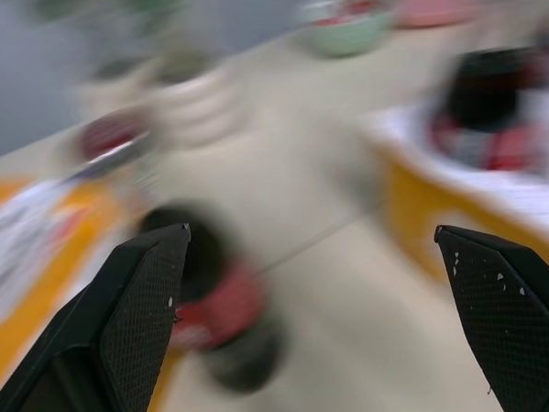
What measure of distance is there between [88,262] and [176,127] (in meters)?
0.240

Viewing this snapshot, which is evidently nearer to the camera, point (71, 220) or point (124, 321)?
point (124, 321)

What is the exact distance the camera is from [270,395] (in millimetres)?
220

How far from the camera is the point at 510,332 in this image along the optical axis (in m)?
0.069

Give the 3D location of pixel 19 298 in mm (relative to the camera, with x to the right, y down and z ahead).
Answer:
(-139, 51, 197)

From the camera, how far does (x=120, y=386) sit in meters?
0.062

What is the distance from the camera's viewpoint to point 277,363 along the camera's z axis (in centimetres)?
23.1

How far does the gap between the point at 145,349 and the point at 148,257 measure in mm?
18

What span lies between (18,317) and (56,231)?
0.058 m

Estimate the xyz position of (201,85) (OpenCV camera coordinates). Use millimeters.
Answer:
(-79, -130, 393)

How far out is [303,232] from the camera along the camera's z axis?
0.997 feet

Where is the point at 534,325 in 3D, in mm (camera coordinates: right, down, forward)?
(46, 21, 62)

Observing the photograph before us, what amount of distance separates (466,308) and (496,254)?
0.020m

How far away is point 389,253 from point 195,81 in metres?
0.270

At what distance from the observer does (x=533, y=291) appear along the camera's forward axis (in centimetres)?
6.4

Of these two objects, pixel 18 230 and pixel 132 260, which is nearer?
pixel 132 260

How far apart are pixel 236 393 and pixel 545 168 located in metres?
0.210

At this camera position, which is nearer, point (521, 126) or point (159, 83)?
point (521, 126)

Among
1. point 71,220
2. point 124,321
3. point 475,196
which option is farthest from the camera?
point 71,220

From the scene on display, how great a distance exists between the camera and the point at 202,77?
1.297 feet

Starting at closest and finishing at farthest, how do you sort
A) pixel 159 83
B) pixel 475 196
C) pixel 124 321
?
pixel 124 321
pixel 475 196
pixel 159 83

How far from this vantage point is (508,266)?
70mm

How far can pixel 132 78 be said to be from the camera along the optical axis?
0.399 meters
